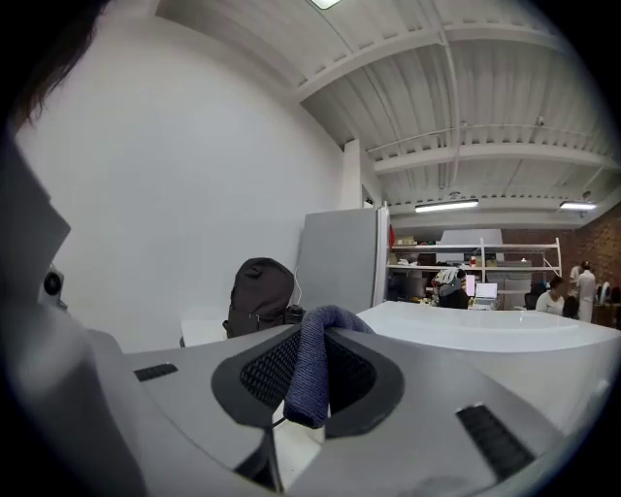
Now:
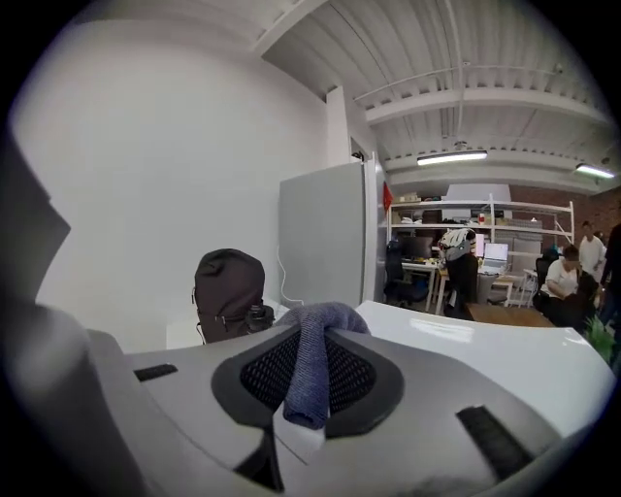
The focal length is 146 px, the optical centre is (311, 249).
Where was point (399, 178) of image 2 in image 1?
[398, 222]
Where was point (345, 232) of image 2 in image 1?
[360, 260]
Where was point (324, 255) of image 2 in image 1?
[340, 278]
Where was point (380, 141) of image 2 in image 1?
[385, 189]
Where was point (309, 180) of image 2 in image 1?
[332, 216]
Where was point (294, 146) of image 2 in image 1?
[317, 186]
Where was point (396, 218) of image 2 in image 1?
[394, 259]
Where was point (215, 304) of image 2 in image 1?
[253, 302]
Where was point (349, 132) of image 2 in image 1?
[361, 179]
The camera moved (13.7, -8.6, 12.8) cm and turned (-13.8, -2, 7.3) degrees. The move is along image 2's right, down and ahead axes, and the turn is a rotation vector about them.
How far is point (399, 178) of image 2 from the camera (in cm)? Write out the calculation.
Same point in image 1: (398, 222)
Lens distortion: too large to triangulate
Estimated depth ≈ 290.2 cm
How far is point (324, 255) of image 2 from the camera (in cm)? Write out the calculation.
Same point in image 1: (340, 278)
Lens distortion: small
Corrected for the turn = (340, 278) rotated by (13.8, 2, -7.3) degrees = (346, 238)
Parallax in x = 346 − 324 = 22 px
Pixels from centre = 346 − 311 = 35 px
Depth = (focal length × move right − pixels from centre × move ahead) ÷ parallax = (146 × 13.7 − 35 × 12.8) ÷ 22 = (2000.2 − 448) ÷ 22 = 1552.2 ÷ 22 = 70.6 cm
